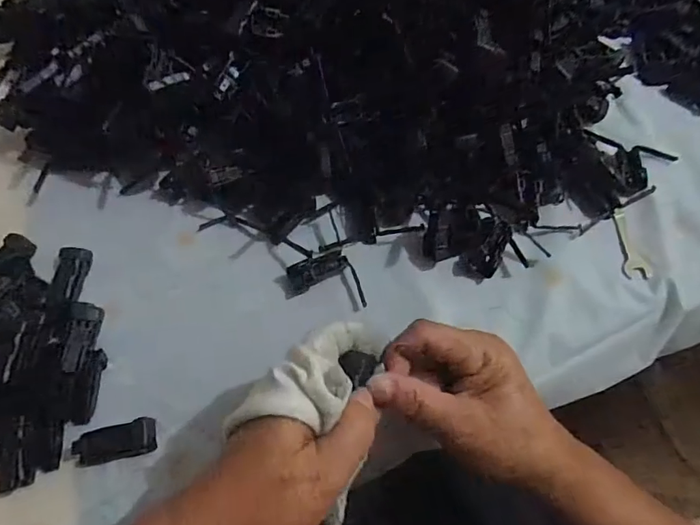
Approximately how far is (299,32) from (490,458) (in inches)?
12.76

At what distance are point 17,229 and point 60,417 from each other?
0.173 meters

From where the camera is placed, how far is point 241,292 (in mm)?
364

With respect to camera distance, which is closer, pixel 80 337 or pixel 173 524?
pixel 173 524

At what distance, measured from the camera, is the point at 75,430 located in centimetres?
30.9

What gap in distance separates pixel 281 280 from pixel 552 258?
0.212 meters

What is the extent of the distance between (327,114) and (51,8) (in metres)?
0.307

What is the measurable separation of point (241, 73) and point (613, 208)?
322mm

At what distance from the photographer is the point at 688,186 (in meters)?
0.411

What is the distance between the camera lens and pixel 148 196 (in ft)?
1.333

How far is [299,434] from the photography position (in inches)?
8.62

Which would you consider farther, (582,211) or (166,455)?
(582,211)

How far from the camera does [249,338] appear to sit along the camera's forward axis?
347 millimetres

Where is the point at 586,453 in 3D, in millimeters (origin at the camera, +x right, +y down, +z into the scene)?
(134, 108, 272)

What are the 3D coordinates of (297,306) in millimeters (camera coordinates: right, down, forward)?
(-40, 33, 360)

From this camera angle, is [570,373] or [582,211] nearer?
[570,373]

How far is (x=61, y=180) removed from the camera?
41.0 cm

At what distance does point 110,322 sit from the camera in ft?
1.150

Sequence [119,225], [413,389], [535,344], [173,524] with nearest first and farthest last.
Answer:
[173,524] < [413,389] < [535,344] < [119,225]

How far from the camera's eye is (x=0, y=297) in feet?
1.113

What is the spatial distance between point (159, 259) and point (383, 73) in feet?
0.753

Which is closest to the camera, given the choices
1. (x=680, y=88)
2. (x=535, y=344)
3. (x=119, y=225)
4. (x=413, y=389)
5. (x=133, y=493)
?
(x=413, y=389)

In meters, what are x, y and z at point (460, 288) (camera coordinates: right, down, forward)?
(0.085, 0.021, 0.370)
